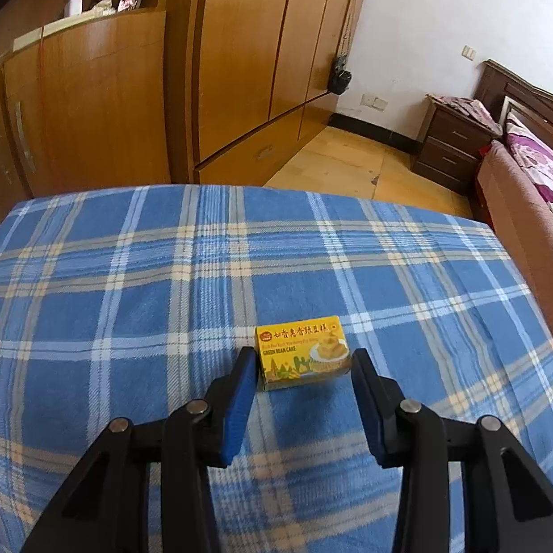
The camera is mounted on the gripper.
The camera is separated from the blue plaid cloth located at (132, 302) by 137 mm.
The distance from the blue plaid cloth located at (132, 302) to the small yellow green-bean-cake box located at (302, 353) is 104 mm.
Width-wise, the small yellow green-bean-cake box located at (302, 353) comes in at 27 mm.
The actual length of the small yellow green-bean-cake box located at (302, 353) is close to 39 mm.
